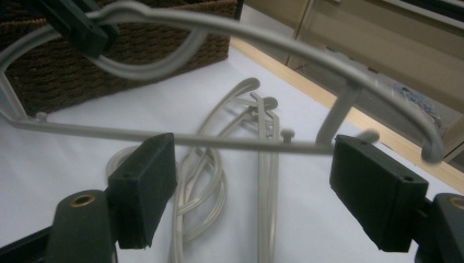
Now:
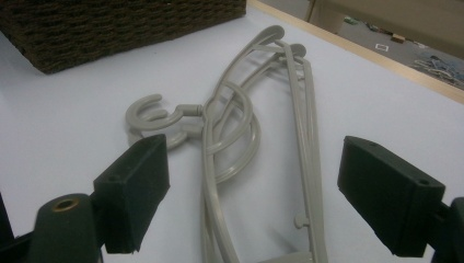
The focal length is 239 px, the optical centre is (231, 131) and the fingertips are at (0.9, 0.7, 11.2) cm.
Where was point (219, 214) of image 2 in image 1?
out of view
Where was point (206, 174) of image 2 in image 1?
[174, 235]
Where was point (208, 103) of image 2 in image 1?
[183, 159]
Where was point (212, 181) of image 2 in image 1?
[179, 240]
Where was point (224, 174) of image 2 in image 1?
[192, 232]
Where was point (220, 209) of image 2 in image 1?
out of view
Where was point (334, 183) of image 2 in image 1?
[287, 236]
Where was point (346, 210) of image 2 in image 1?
[294, 257]
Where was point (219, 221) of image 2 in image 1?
out of view
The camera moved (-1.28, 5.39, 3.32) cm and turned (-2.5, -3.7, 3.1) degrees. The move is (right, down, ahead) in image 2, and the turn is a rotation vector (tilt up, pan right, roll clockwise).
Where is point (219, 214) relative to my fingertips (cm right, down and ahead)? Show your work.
In image 1: out of view, so can't triangulate
Estimated depth ≈ 17.3 cm
Right of the camera = (x - centre x) × depth / focal length = (219 - 231) × 17.3 / 239 = -0.9 cm
Down from the camera = (y - centre y) × depth / focal length = (214 - 131) × 17.3 / 239 = 6.0 cm
Offset = (right, down, depth) - fingertips = (-0.9, 6.0, 17.3) - (0.9, 0.7, 11.2) = (-1.8, 5.3, 6.1) cm
Would the fingertips close on that exact spot? no
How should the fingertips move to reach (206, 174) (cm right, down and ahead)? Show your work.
In image 1: (174, 235)
Lens distortion: small
Without the rotation = (174, 235) rotated by (2.5, 3.7, -3.1) degrees = (196, 224)
Disparity in y = 224 - 174 = 50 px
Pixels from centre = 224 - 131 = 93 px
Depth = (focal length × move down - pixels from centre × move ahead) / disparity = (239 × 5.39 - 93 × 3.32) / 50 = (1288.21 - 308.76) / 50 = 979.45 / 50 = 19.6 cm
Right of the camera = (x - centre x) × depth / focal length = (206 - 231) × 19.6 / 239 = -2.1 cm
Down from the camera = (y - centre y) × depth / focal length = (174 - 131) × 19.6 / 239 = 3.5 cm
Offset = (right, down, depth) - fingertips = (-2.1, 3.5, 19.6) - (0.9, 0.7, 11.2) = (-3.0, 2.8, 8.4) cm
Would the fingertips close on that exact spot? no
